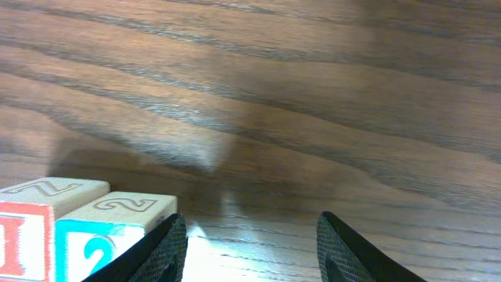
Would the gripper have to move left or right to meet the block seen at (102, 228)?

Left.

